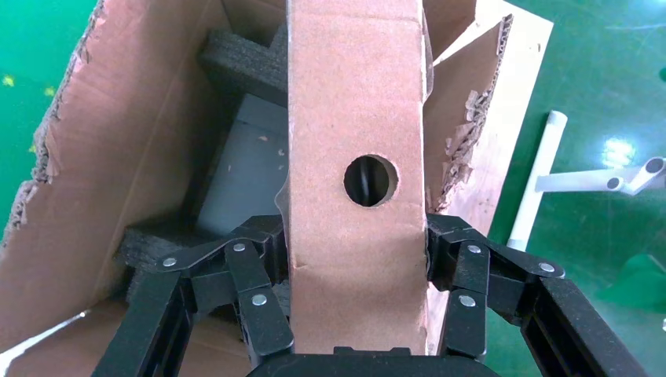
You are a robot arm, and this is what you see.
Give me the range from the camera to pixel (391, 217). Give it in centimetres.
12.7 centimetres
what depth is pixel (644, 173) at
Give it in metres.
0.748 metres
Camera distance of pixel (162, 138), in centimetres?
41.1 centimetres
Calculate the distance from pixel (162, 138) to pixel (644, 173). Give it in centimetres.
95.1 centimetres
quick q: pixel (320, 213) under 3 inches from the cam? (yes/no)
no
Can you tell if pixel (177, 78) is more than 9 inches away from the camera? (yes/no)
yes
